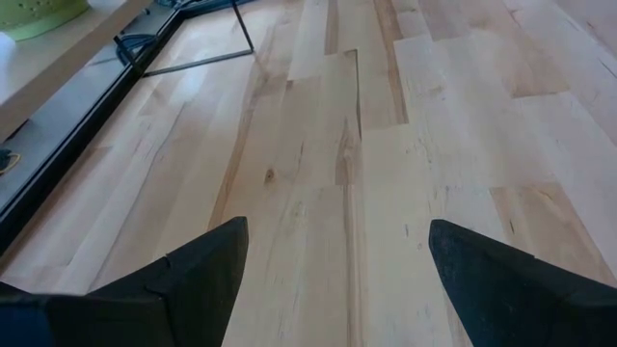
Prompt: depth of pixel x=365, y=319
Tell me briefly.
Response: The z-distance from the camera to pixel x=365, y=319 is 0.176 metres.

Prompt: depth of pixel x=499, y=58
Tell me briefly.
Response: The z-distance from the camera to pixel x=499, y=58 is 0.298 metres.

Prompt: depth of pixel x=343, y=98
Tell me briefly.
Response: The z-distance from the camera to pixel x=343, y=98 is 0.321 metres.

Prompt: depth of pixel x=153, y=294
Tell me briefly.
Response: The z-distance from the camera to pixel x=153, y=294 is 0.058 metres.

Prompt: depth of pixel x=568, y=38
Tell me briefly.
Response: The z-distance from the camera to pixel x=568, y=38 is 0.291 metres.

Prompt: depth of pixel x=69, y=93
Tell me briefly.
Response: The z-distance from the camera to pixel x=69, y=93 is 0.486 metres.

